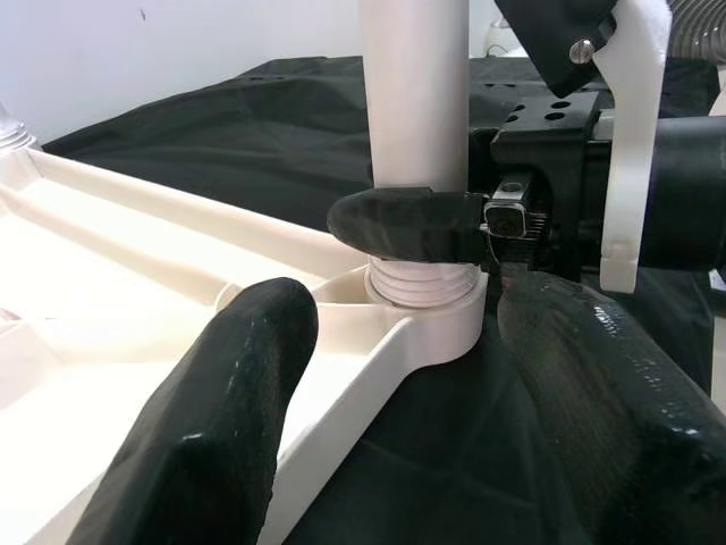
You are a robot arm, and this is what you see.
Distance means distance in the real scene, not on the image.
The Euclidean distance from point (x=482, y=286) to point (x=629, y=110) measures 9 centimeters.
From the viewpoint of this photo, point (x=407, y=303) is 18 centimeters away.
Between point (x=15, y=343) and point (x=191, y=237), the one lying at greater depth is point (x=191, y=237).
